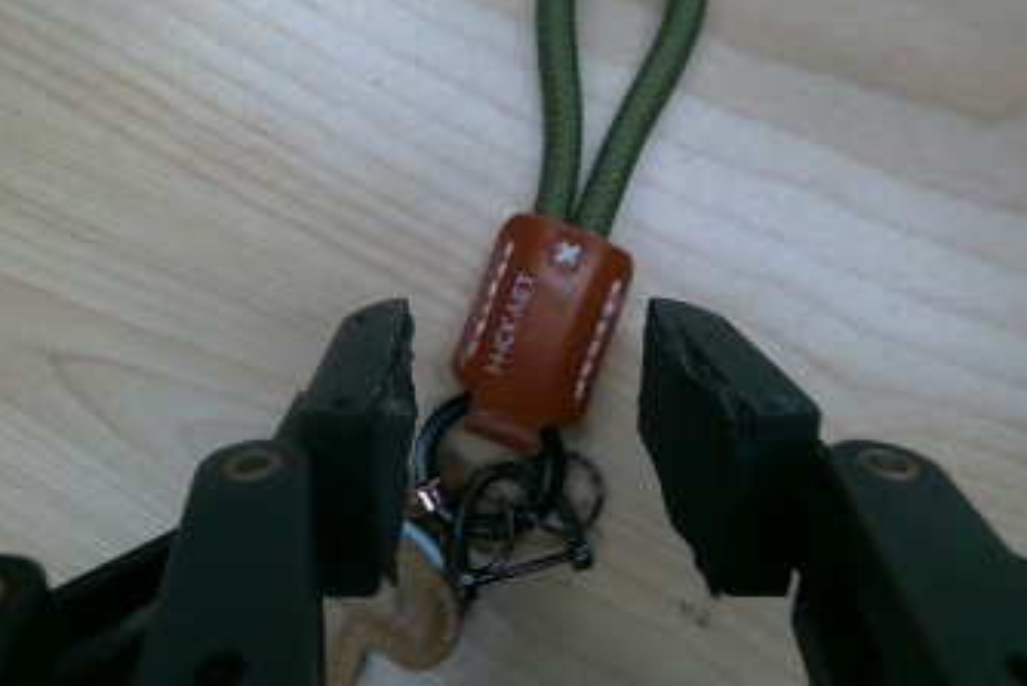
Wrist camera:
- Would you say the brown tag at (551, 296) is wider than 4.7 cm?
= nope
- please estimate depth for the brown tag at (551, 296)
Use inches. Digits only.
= 4.5
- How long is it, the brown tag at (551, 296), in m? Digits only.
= 0.039
